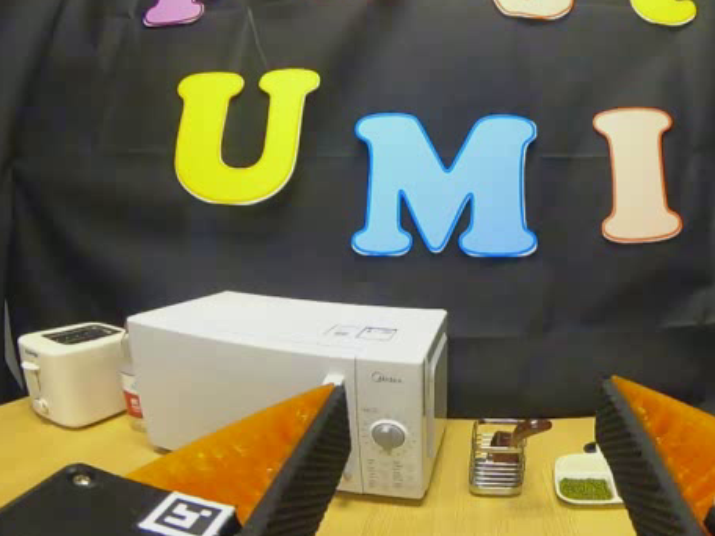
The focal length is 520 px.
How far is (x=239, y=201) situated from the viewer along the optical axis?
981 millimetres

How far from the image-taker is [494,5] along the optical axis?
0.88 metres

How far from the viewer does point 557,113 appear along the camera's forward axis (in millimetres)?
865

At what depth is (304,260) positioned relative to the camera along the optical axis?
38.29 inches

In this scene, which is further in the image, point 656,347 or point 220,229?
point 220,229

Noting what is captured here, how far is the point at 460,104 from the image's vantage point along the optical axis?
2.958 ft

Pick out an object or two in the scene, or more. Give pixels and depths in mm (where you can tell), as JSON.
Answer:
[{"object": "wire utensil holder", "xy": [494, 456]}, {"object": "white toaster", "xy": [72, 373], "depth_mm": 705}, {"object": "microwave", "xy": [248, 365], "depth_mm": 606}]

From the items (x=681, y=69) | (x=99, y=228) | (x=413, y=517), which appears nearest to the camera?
(x=413, y=517)

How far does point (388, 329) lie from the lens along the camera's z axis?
0.71m

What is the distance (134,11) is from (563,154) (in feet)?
3.60

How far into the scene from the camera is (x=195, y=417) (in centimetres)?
64.2

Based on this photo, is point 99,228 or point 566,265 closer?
point 566,265

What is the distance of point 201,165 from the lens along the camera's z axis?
99.4 cm

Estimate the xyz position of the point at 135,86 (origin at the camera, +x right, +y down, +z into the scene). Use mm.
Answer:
(-538, -436, 1019)

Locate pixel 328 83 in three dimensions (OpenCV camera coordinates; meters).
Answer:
(-0.070, -0.413, 0.946)

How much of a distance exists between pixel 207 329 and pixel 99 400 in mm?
318

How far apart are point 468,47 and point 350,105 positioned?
274mm

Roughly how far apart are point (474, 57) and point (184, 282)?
2.610ft
